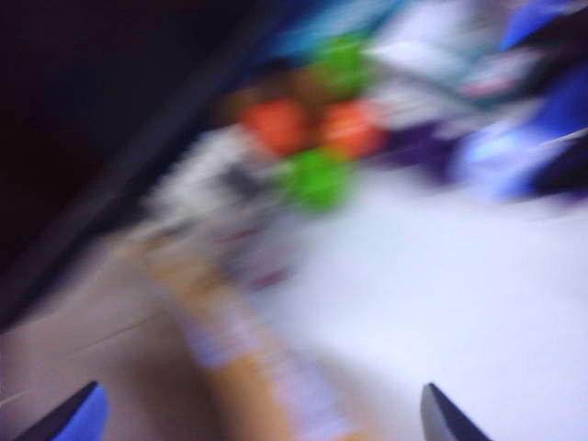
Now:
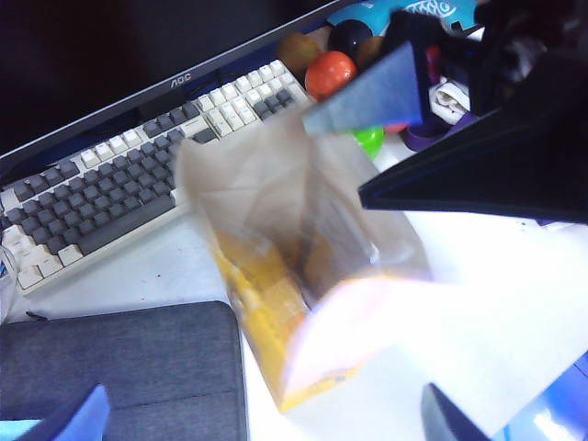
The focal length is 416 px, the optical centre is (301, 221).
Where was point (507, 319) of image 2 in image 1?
[556, 352]
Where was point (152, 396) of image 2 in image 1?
out of view
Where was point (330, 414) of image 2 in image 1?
out of view
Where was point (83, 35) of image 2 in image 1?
out of view
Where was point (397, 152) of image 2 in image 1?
[379, 173]
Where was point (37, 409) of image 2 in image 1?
out of view
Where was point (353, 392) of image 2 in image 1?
out of view
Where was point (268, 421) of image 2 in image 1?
out of view
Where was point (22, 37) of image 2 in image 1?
out of view
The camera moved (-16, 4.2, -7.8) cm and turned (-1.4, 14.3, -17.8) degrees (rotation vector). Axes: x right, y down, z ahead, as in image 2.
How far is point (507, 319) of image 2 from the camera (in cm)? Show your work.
In image 1: (556, 352)
Lens distortion: small
Without the rotation = (556, 352) rotated by (1.4, -14.3, 17.8) degrees = (387, 378)
Disparity in x = 387 - 507 = -120 px
Pixels from centre = 387 - 301 = 86 px
Depth = (focal length × move right - pixels from centre × move ahead) / disparity = (416 × (-16) - 86 × (-7.8)) / (-120) = (-6656 - (-670.8)) / (-120) = -5985.2 / (-120) = 49.9 cm
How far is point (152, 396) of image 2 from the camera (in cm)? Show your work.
In image 1: out of view, so can't triangulate
Depth by eye ≈ 43.1 cm
